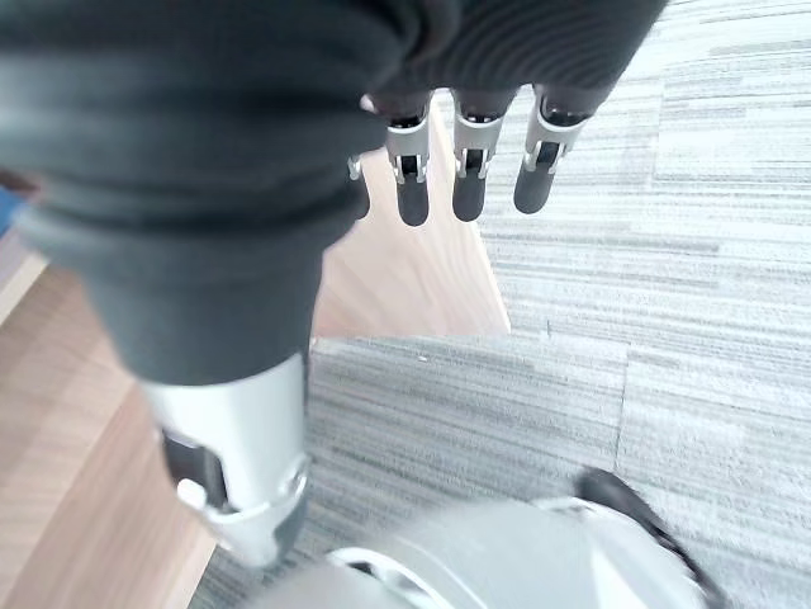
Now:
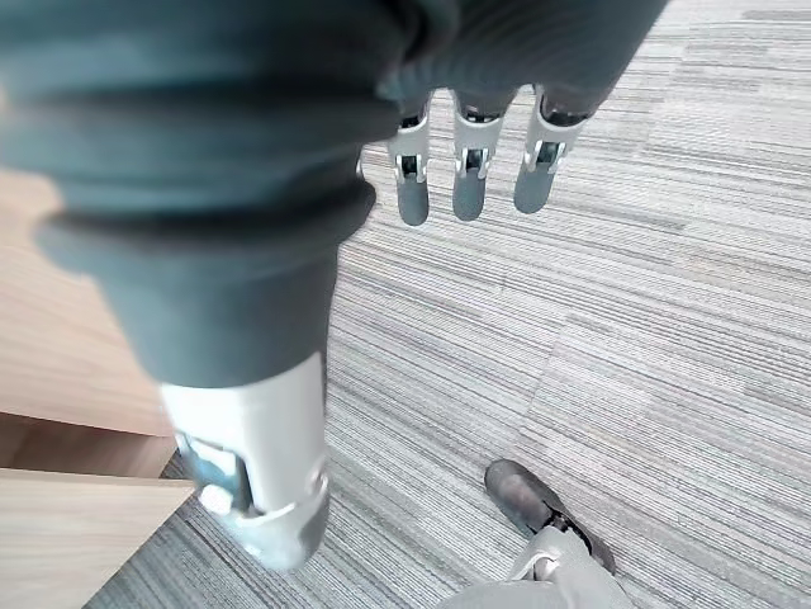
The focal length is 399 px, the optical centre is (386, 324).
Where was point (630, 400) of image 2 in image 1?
[723, 436]
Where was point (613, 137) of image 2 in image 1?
[621, 172]
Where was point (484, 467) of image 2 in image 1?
hidden
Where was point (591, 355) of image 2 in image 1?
[666, 393]
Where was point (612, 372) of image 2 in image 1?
[694, 408]
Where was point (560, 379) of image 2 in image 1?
[641, 425]
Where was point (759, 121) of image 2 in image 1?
[758, 141]
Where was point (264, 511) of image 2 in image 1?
on the gripper
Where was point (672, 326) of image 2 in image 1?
[741, 350]
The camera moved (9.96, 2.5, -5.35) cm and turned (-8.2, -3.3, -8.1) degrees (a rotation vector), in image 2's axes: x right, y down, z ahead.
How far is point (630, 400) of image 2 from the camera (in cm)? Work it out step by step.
Match in image 1: (723, 436)
Lens distortion: small
With the camera's turn undone = (723, 436) rotated by (8.2, 3.3, 8.1) degrees = (734, 428)
Disparity in x = 734 - 630 = 104 px
Pixels from centre = 734 - 386 = 348 px
Depth = (focal length × move right - pixels from centre × move ahead) / disparity = (399 × 9.96 - 348 × (-5.35)) / 104 = (3974.04 - (-1861.8)) / 104 = 5835.84 / 104 = 56.1 cm
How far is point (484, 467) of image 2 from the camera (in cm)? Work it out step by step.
Match in image 1: hidden, so can't triangulate
Estimated depth ≈ 58.6 cm
